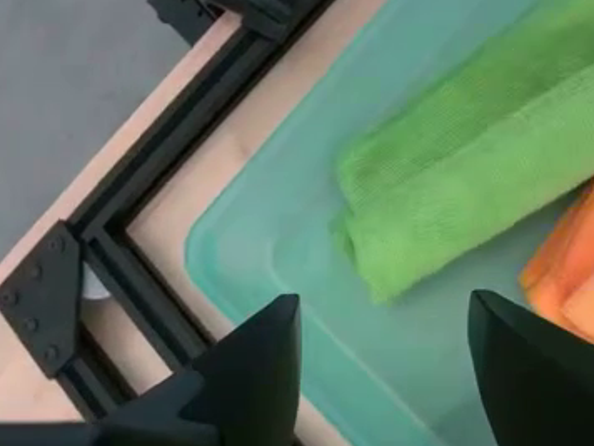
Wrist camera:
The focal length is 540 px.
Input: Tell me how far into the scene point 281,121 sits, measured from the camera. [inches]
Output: 11.4 in
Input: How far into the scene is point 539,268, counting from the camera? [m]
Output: 0.227 m
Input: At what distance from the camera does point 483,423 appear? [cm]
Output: 24.4 cm
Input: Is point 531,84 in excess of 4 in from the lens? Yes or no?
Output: Yes
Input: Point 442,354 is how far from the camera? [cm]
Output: 25.2 cm
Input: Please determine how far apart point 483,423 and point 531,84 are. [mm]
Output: 153 mm
